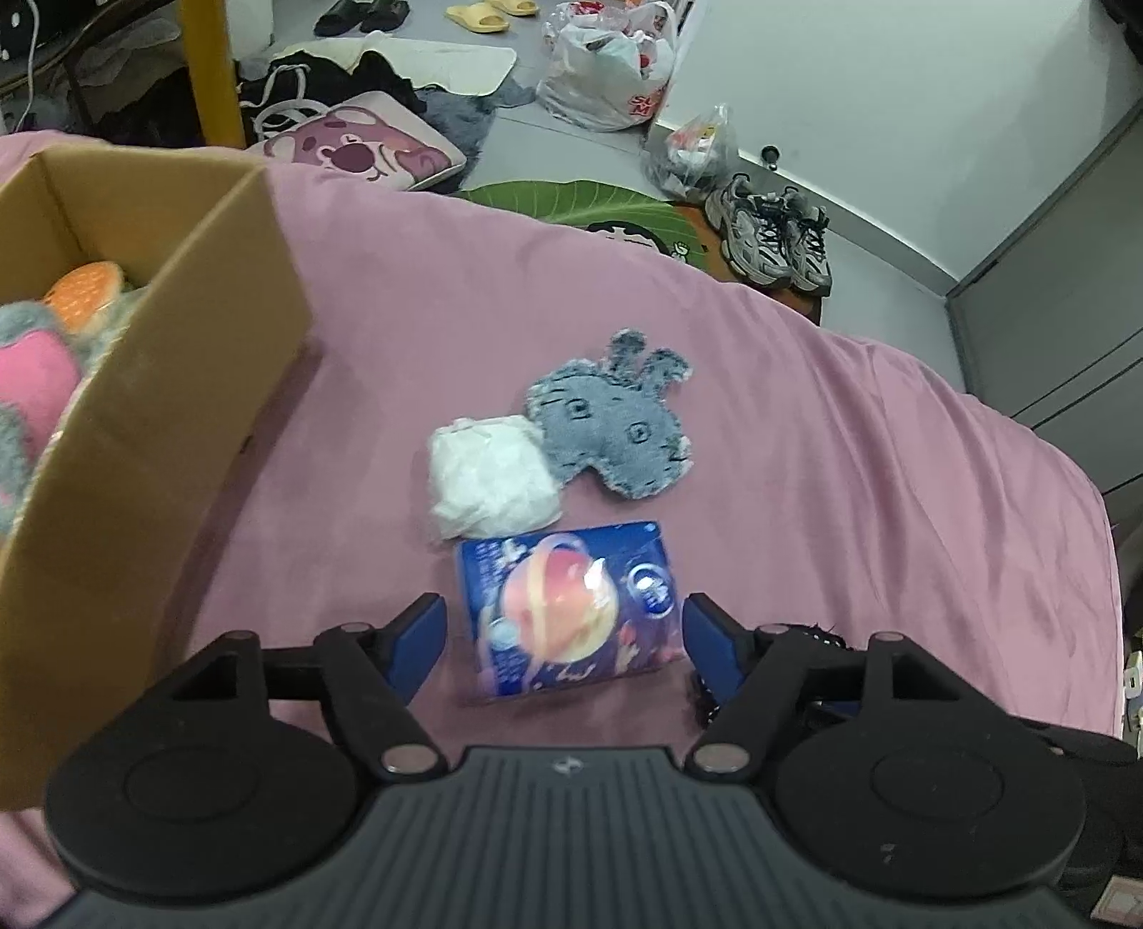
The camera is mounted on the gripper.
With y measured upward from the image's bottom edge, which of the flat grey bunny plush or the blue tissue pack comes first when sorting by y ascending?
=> The blue tissue pack
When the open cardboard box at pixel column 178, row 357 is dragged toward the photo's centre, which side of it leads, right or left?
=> Right
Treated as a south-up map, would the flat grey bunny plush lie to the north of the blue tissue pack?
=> No
